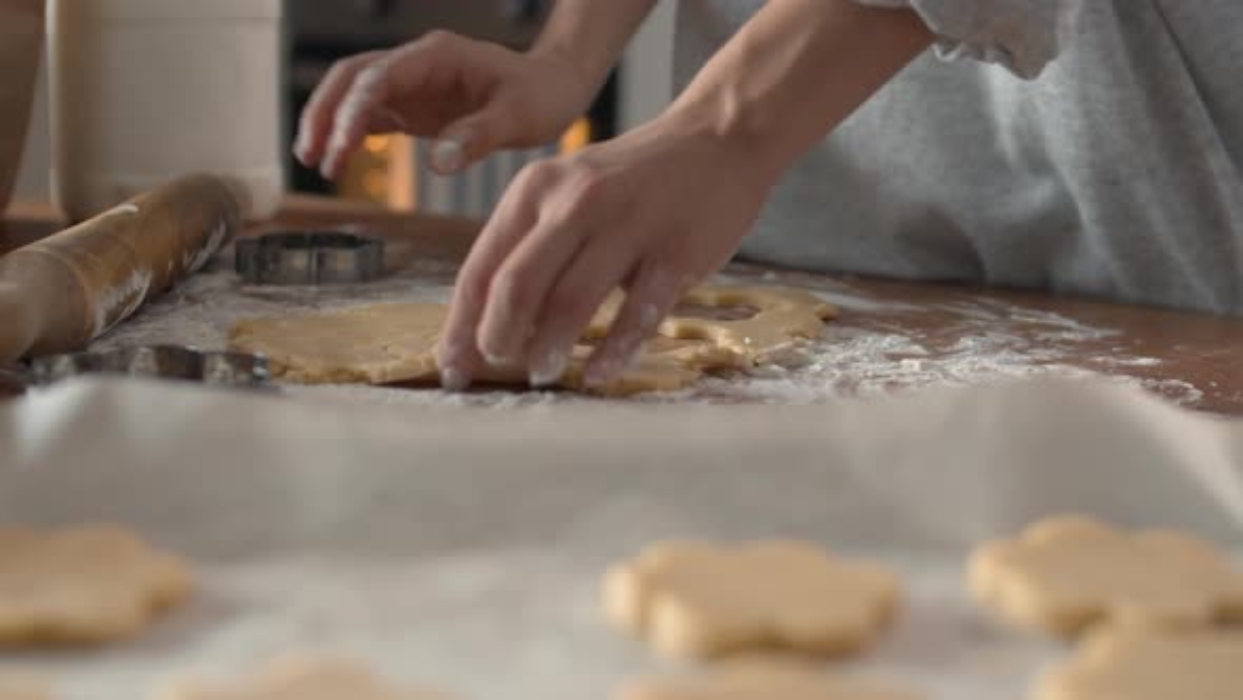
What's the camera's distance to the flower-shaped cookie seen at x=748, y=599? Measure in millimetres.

It's about 658 millimetres away.

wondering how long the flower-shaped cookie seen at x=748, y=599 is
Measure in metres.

0.074 metres or so.

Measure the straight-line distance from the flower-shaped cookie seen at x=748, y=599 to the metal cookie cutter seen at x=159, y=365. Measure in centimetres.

That's roughly 27.1 centimetres.

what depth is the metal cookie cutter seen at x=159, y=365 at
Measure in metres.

It's roughly 0.849 metres from the lens.

